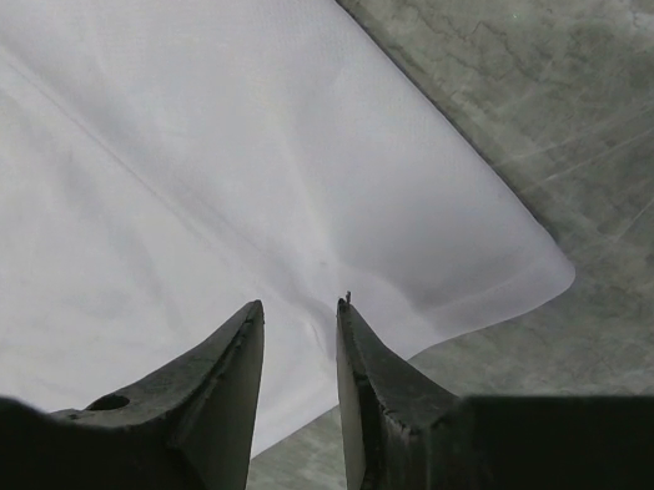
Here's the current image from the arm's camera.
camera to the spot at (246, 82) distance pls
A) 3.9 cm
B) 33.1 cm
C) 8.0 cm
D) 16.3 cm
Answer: D) 16.3 cm
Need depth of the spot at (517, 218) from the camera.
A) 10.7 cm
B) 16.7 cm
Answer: B) 16.7 cm
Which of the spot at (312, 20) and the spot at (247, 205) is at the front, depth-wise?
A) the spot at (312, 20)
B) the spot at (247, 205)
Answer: A) the spot at (312, 20)
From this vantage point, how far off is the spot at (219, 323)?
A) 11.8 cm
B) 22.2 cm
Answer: B) 22.2 cm
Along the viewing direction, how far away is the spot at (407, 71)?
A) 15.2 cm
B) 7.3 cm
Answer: A) 15.2 cm
